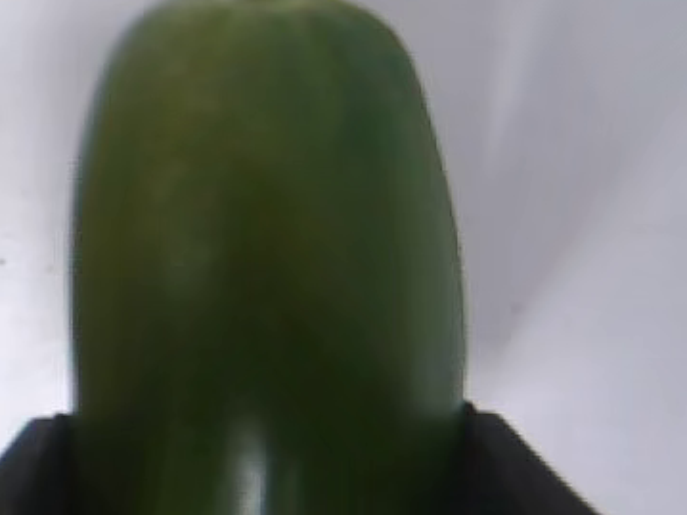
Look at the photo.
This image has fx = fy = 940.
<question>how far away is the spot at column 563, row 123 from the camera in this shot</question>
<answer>The spot at column 563, row 123 sits about 5.4 inches away.</answer>
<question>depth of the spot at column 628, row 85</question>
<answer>It's about 5.3 inches away.</answer>
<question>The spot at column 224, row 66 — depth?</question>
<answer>Roughly 3.6 inches.</answer>
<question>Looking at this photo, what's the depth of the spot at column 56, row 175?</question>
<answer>5.5 inches, roughly.</answer>
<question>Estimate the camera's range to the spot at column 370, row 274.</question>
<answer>I'd say 3.7 inches.</answer>
